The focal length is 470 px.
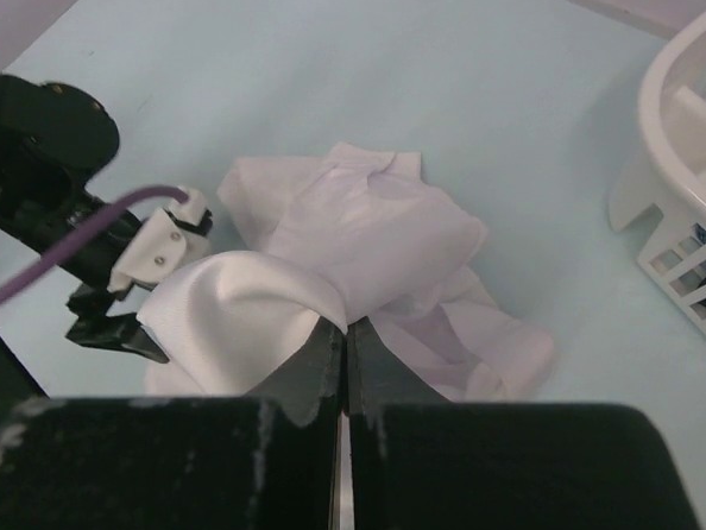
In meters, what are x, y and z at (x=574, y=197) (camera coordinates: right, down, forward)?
(0.212, -0.064, 0.444)

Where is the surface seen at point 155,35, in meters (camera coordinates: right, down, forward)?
(-0.271, -0.315, 0.627)

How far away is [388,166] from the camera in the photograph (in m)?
0.49

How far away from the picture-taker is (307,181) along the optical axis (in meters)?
0.49

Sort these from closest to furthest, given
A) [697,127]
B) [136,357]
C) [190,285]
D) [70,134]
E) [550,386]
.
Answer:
1. [190,285]
2. [70,134]
3. [697,127]
4. [550,386]
5. [136,357]

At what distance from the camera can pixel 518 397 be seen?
38.4 centimetres

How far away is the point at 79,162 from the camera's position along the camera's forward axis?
0.880ft

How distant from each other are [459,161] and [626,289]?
0.648ft

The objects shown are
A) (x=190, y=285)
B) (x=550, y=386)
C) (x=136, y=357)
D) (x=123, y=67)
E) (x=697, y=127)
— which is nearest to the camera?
(x=190, y=285)

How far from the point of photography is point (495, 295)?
1.403 feet

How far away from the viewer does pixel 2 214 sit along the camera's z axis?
0.30m

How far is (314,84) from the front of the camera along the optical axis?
1.795 feet

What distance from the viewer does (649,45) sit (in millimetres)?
488

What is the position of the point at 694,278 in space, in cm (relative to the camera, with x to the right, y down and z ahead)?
(26.4, 1.1, 35.6)

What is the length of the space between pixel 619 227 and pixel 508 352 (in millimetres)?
148

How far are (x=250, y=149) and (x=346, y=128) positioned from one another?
114 millimetres

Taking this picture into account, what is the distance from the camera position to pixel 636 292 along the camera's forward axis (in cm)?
40.5

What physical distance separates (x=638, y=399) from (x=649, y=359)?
35mm

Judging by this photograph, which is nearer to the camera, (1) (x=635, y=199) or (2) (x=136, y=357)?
(1) (x=635, y=199)

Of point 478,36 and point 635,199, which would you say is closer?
point 635,199

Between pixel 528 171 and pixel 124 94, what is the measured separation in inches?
20.16

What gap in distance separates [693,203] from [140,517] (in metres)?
0.33

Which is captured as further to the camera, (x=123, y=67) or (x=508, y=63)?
(x=123, y=67)
